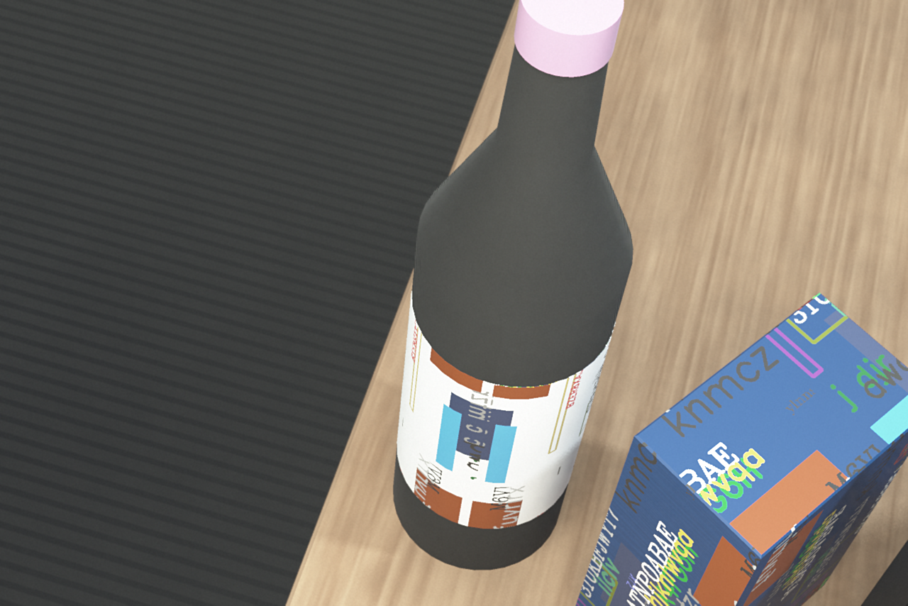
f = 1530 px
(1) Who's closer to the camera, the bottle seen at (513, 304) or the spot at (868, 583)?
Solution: bottle seen at (513, 304)
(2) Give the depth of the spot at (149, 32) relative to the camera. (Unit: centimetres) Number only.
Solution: 184.2
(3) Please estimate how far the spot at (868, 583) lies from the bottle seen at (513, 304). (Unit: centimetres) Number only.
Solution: 26.5
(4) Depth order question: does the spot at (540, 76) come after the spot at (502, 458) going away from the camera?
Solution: No
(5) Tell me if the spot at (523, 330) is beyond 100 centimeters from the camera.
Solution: No
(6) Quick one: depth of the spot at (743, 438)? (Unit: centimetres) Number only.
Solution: 52.8
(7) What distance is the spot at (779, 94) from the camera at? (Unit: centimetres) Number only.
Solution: 84.4
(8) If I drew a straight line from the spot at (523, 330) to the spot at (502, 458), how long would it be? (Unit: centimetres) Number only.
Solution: 8.7
